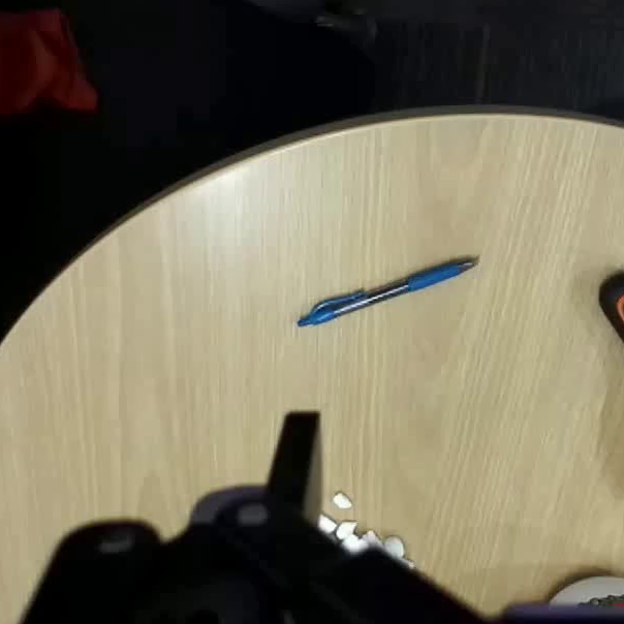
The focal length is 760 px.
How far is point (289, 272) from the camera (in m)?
0.547
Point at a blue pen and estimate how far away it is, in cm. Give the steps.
Pixel: (349, 303)
Edge pixels: (299, 320), (476, 258)
Apparent size = sqrt((476 - 299)^2 + (320 - 258)^2) = 188 px
Actual size: about 13.8 cm
Depth = focal length * actual size / apparent size = 760 * 13.8 / 188 = 55.8 cm
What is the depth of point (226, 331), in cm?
56.8
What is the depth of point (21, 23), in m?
0.607
